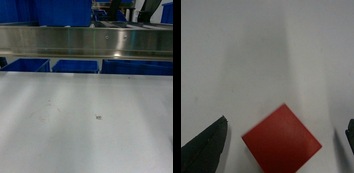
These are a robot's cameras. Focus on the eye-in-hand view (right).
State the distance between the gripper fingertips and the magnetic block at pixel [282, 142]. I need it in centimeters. 1.9
